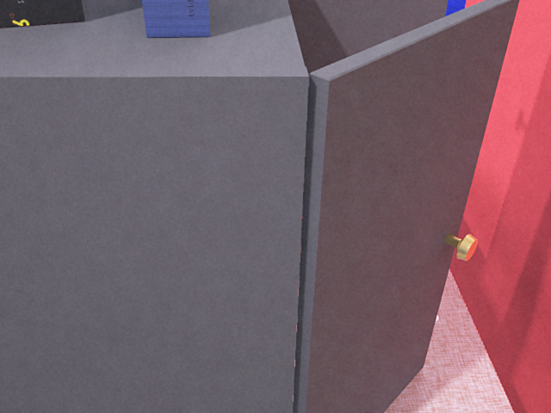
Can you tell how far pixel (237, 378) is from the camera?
Roughly 17.4 inches.
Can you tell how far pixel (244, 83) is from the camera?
Roughly 11.7 inches.
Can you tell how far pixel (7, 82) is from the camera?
Roughly 11.4 inches.
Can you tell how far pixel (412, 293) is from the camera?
Roughly 22.0 inches.
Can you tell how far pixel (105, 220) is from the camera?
Roughly 13.6 inches.
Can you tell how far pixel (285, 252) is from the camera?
Roughly 14.5 inches.
